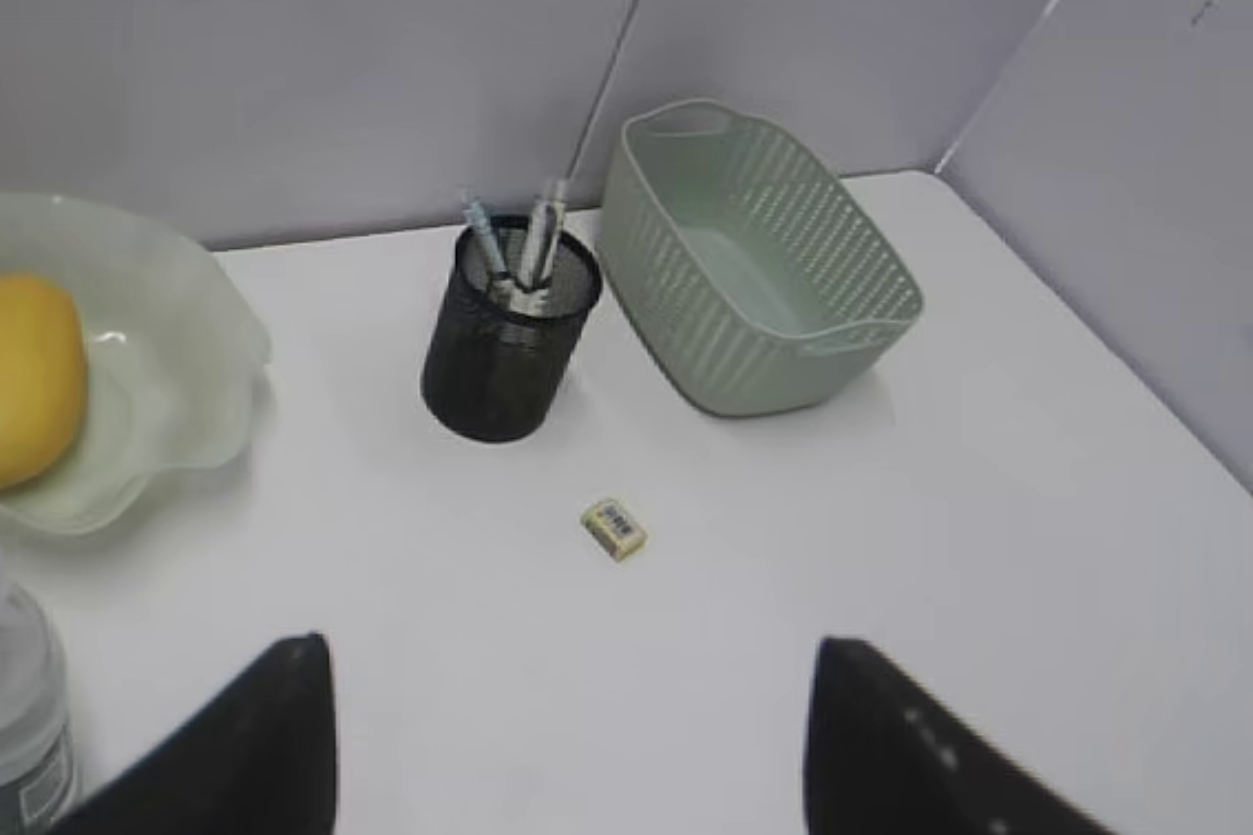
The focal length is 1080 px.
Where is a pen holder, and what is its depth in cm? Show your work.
Location: (493, 365)
Edges: (437, 315), (570, 349)
Size in the image = sqrt((570 - 437)^2 + (349 - 315)^2) = 137 px
Real size ≈ 7.3 cm
Depth = focal length * real size / size in the image = 1080 * 7.3 / 137 = 57.5 cm
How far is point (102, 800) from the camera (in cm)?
8.5
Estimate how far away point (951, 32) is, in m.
0.819
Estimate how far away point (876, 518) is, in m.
0.660
